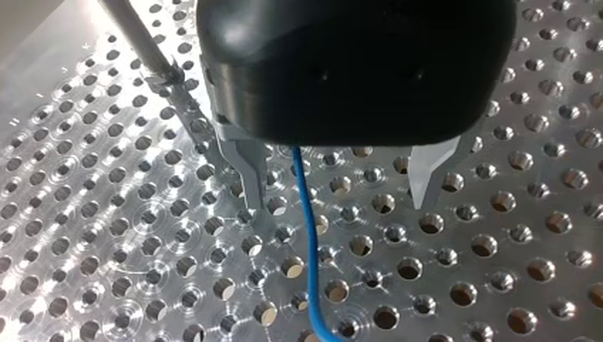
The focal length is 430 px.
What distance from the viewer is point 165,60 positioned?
8.94 inches

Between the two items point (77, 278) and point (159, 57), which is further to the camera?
point (159, 57)

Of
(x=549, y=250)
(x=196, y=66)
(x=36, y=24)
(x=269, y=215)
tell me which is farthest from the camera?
(x=36, y=24)

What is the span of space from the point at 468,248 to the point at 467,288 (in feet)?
0.048

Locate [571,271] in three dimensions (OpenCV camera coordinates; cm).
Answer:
(9.2, 3.0, 15.1)

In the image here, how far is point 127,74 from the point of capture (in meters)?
0.241

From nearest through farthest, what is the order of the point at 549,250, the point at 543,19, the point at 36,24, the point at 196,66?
the point at 549,250 < the point at 543,19 < the point at 196,66 < the point at 36,24

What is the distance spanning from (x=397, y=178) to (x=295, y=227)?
4.7 centimetres

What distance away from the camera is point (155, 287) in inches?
6.99

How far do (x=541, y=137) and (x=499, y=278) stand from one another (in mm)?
62

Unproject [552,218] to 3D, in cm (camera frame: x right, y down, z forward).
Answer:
(9.2, 1.3, 16.3)

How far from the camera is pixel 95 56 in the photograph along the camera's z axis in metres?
0.253

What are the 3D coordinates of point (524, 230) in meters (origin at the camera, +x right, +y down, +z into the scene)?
(0.081, 0.017, 0.161)

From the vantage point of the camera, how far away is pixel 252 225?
0.183 metres

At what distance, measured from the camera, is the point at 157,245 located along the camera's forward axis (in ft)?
0.614

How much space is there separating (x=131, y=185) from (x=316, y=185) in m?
0.089

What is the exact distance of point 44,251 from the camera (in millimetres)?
196

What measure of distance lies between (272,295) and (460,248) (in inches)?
2.88

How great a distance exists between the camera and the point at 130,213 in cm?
19.7

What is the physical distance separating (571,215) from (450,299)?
0.055 m

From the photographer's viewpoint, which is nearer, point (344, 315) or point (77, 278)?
point (344, 315)

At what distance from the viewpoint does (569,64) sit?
191mm

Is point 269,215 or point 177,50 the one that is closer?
point 269,215
